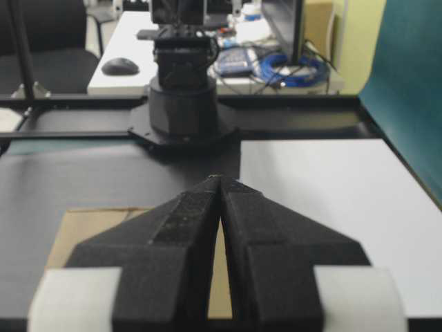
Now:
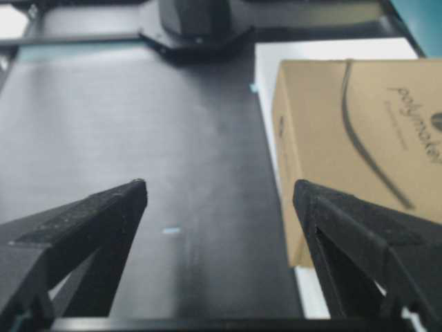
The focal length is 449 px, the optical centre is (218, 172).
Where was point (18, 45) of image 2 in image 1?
[9, 140]
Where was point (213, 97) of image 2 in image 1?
hidden
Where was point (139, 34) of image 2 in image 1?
[129, 132]
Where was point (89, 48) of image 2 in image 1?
[79, 143]
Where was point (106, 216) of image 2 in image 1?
on the gripper
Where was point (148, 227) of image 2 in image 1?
hidden
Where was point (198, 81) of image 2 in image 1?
[184, 175]
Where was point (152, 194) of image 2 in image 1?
hidden
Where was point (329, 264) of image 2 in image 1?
on the gripper
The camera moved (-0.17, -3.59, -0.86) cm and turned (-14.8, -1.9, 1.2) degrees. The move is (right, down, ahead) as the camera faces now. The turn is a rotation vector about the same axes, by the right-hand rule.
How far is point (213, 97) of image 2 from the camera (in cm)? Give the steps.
Match in image 1: hidden, so can't triangulate
Estimated depth ≈ 67.4 cm
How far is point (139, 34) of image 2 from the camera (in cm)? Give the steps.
Match in image 1: (129, 132)
Lens distortion: small
With the camera's turn undone = (129, 132) rotated by (14.8, 1.9, -1.2) degrees = (138, 12)
Parallax in y = 12 − 34 = -22 px
Pixels from centre = 12 − 172 = -160 px
Depth = (focal length × move down − pixels from centre × move ahead) / parallax = (449 × (-3.59) − (-160) × (-0.86)) / (-22) = (-1611.91 − 137.6) / (-22) = -1749.51 / (-22) = 79.5 cm
